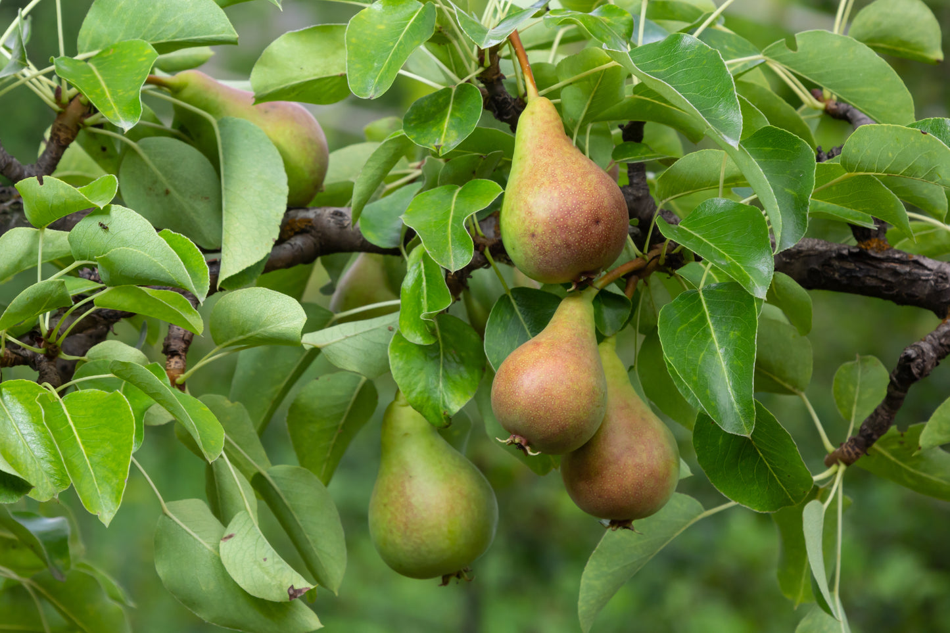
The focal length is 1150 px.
Tell me the distance between the spot at pixel column 247, row 372 and the drooping pear @ column 559, row 204.
A: 32.1cm B: 22.7cm
Answer:
B
Tell me the distance between the green leaf @ column 250, row 195 and the pear stem @ column 524, row 66.
A: 21.3cm B: 14.1cm C: 6.1cm D: 9.3cm
Answer:
B
Tell me the distance between the pear fruit @ column 427, row 501 and the spot at pixel column 53, row 443.
A: 10.2cm B: 6.0cm C: 17.4cm D: 29.8cm
Answer:
C
